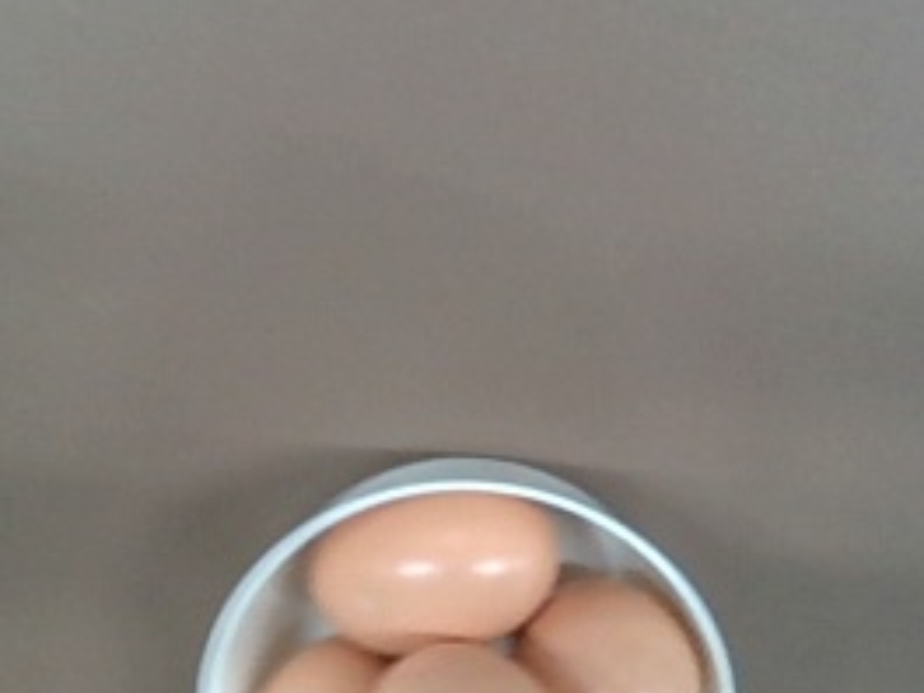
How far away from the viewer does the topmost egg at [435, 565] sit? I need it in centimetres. I'd say 30.2cm.
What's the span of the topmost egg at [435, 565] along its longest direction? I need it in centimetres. I'd say 5.7cm.
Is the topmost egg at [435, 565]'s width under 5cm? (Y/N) Y
